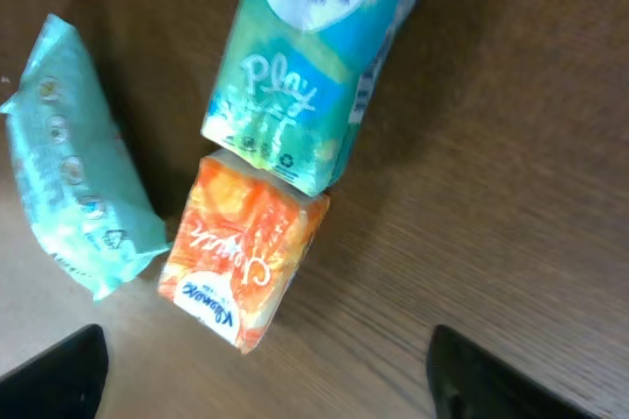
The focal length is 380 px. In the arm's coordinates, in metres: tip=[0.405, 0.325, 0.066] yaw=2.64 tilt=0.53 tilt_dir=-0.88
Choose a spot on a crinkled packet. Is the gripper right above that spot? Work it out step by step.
Crinkled packet: at (97, 226)
Spot straight below the gripper: (345, 256)
Gap right in the image: about -0.104 m
Gap up in the image: about 0.007 m
Image right, in the arm's axes = (cos(yaw), sin(yaw)) = (cos(2.64), sin(2.64)) = (-0.877, 0.481)
Image up, in the arm's axes = (-sin(yaw), cos(yaw)) = (-0.481, -0.877)
Move = gap right * image right + gap up * image up = -0.104 * (-0.877, 0.481) + 0.007 * (-0.481, -0.877) = (0.088, -0.056) m
Goal = tip + move = (0.405, 0.325) + (0.088, -0.056) = (0.493, 0.269) m
Distance to move = sqrt(0.088^2 + (-0.056)^2) = 0.104 m
Lined up (within 0.02 m)? 0.104 >= 0.02, so no
